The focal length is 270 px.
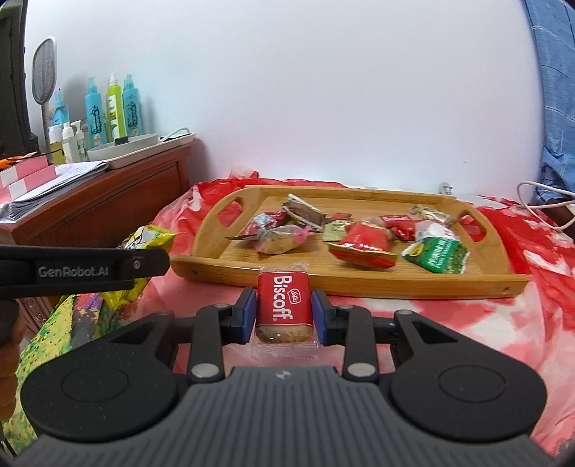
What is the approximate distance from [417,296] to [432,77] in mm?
526

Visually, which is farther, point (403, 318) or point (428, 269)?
point (428, 269)

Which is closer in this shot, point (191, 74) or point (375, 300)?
point (375, 300)

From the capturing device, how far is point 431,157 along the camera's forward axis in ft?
1.822

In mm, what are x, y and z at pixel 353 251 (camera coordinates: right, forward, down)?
(60, 234, 19)

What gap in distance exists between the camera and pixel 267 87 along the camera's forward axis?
1.869ft

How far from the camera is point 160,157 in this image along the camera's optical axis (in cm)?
48.4

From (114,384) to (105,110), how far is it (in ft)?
2.293

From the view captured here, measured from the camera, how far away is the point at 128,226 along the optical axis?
0.426 m

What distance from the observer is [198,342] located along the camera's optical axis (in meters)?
0.069

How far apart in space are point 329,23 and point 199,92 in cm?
36.6

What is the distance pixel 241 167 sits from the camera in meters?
0.657

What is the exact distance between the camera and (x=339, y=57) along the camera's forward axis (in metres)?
0.504

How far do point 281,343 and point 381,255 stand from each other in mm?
140

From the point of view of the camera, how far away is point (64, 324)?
209 mm

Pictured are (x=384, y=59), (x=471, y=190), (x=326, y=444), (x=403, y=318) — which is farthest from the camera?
(x=471, y=190)

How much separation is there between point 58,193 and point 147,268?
316mm

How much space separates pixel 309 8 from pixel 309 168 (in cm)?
40.0

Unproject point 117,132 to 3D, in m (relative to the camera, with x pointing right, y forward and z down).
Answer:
(-0.409, 0.527, -0.238)

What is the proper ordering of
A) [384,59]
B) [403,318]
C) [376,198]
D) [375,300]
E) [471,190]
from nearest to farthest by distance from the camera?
[403,318], [375,300], [376,198], [384,59], [471,190]

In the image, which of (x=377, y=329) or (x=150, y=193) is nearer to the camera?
(x=377, y=329)

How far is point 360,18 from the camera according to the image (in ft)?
1.464

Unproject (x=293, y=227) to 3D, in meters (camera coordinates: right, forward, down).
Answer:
(0.008, 0.288, -0.002)
